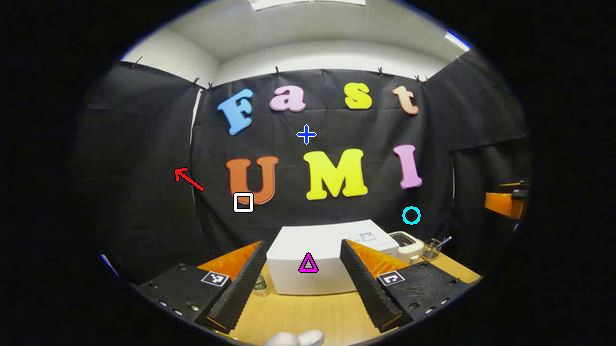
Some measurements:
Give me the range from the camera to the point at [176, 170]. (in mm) 633
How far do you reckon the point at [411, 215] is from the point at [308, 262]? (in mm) 748
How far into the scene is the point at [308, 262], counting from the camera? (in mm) 340
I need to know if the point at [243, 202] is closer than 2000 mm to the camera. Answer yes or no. yes
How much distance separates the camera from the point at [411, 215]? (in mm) 742
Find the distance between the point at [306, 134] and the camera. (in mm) 831
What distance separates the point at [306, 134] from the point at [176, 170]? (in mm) 787
